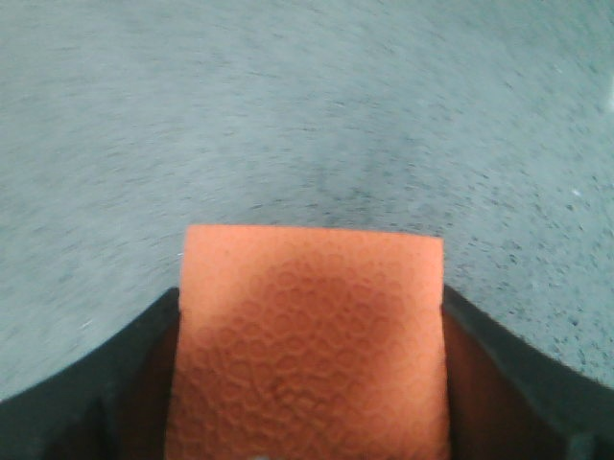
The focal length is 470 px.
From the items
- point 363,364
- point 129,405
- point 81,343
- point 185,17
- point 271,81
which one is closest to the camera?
point 129,405

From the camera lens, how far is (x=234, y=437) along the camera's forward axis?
0.084 m

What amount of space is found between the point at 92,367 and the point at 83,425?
0.062ft

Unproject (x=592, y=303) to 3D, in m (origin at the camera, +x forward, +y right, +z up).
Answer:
(0.207, 0.124, -0.040)

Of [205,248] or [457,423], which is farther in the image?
[205,248]

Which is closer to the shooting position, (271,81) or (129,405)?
(129,405)

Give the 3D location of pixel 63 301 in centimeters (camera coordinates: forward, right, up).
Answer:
(22.9, -11.7, -4.4)

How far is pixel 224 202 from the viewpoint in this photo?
241 mm

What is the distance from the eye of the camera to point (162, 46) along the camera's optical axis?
0.280m

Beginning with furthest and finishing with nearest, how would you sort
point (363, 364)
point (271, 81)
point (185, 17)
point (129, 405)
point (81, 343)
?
point (185, 17), point (271, 81), point (81, 343), point (363, 364), point (129, 405)

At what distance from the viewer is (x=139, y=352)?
0.081 m

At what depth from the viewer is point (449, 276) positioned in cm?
21.7

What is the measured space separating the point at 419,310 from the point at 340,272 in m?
0.018

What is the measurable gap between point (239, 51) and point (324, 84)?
2.18 inches

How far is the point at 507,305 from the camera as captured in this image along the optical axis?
0.210 m

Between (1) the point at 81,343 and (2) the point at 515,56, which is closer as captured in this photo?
(1) the point at 81,343

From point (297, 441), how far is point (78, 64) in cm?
26.9

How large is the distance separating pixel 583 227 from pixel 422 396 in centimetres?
16.9

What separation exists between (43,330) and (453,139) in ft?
0.721

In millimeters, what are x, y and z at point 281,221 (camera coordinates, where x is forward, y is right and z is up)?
(235, -13, -5)

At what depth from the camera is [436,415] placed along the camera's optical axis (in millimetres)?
80

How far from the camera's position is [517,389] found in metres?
0.068

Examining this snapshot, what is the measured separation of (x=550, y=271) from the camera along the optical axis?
8.42 inches
